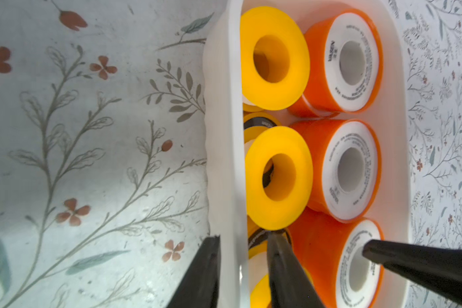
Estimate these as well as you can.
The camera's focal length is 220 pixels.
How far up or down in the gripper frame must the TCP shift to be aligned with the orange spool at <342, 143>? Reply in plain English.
0.3 cm up in the wrist view.

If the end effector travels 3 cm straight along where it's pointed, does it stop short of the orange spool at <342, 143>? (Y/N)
Y.

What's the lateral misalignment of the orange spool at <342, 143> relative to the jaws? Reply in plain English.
I'd say 6.5 cm to the right.

